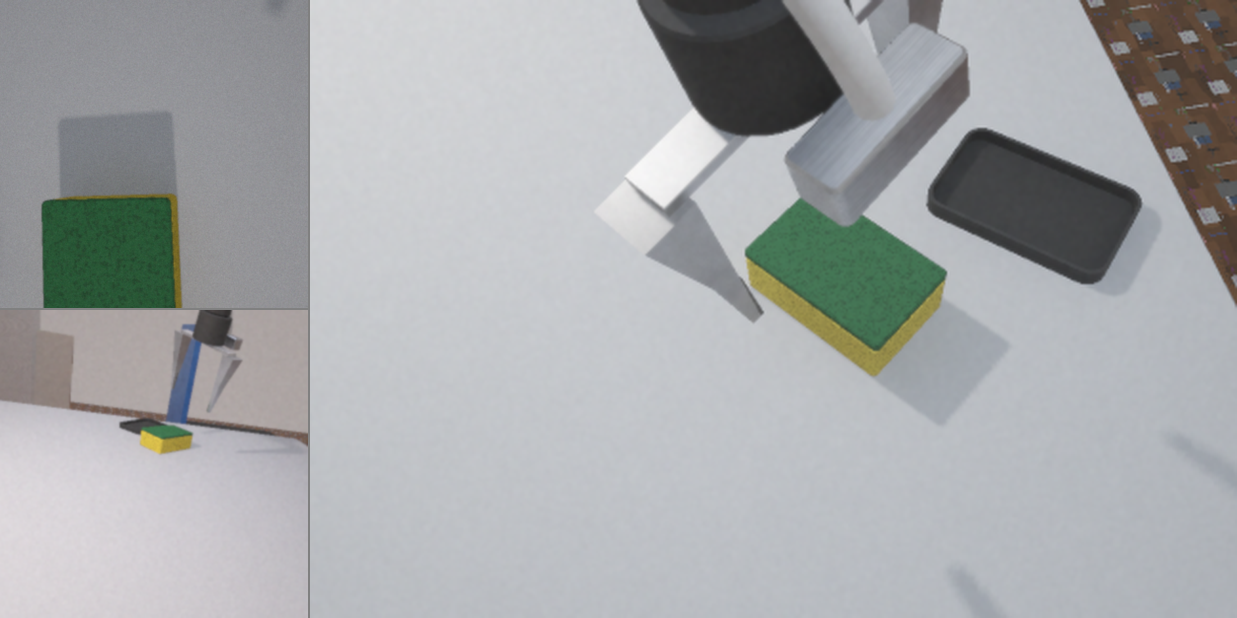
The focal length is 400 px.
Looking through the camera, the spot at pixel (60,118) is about 243 mm away.
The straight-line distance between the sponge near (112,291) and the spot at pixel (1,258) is 91 mm.
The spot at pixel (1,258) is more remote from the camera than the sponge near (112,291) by 51 mm.
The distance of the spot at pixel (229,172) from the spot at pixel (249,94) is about 45 mm.
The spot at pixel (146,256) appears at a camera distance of 192 mm.
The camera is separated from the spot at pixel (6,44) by 252 mm.
